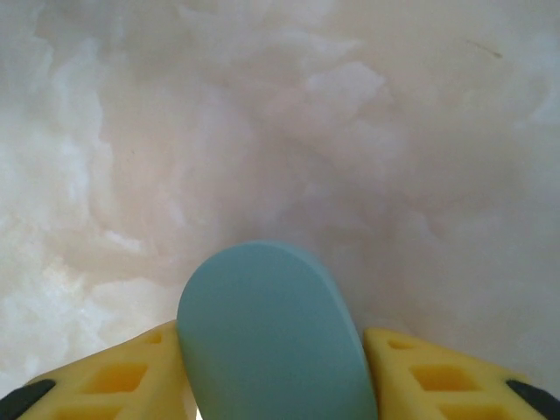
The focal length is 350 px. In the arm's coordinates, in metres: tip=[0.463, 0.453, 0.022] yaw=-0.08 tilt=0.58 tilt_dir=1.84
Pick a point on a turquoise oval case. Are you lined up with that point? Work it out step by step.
Turquoise oval case: pixel (271, 345)
Where the gripper would land: (282, 343)
Error right in the picture ≈ 0.002 m
Error up in the picture ≈ 0.005 m
Picture right, in the arm's axes = (cos(yaw), sin(yaw)) = (cos(-0.08), sin(-0.08)) = (0.997, -0.080)
Picture up, in the arm's axes = (-sin(yaw), cos(yaw)) = (0.080, 0.997)
Move = error right * picture right + error up * picture up = 0.002 * (0.997, -0.080) + 0.005 * (0.080, 0.997) = (0.002, 0.005) m
New position = tip + move = (0.463, 0.453) + (0.002, 0.005) = (0.465, 0.458) m
Distance to move = sqrt(0.002^2 + 0.005^2) = 0.005 m
Lined up (within 0.02 m)? 0.005 < 0.02, so yes
